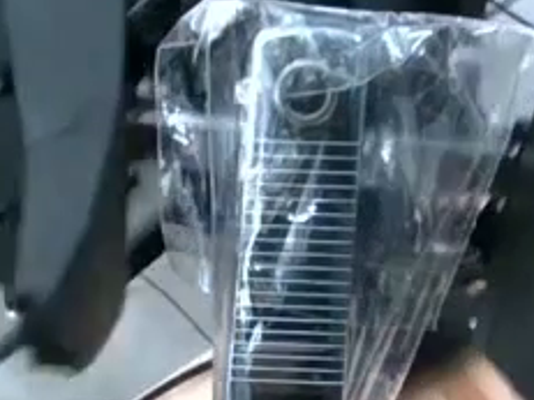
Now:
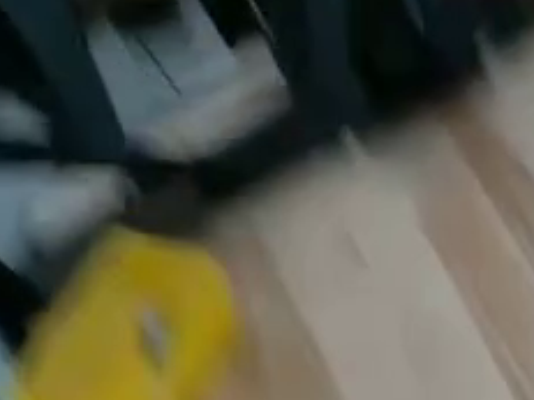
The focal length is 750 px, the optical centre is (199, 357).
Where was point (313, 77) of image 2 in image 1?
moved
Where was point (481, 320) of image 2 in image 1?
out of view
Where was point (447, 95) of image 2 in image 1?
[445, 363]
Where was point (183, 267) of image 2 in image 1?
out of view
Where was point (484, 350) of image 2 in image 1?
out of view
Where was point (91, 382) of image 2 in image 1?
out of view
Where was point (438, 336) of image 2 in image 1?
out of view
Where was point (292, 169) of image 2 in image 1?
out of view
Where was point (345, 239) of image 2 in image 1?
out of view
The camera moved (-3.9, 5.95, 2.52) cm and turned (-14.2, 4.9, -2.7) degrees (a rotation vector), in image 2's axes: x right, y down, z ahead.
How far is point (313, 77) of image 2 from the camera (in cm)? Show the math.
Match in image 1: it moved, so can't triangulate
Depth by eye ≈ 18.6 cm
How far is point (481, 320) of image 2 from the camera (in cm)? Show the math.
Match in image 1: out of view, so can't triangulate
Depth by eye ≈ 43.3 cm
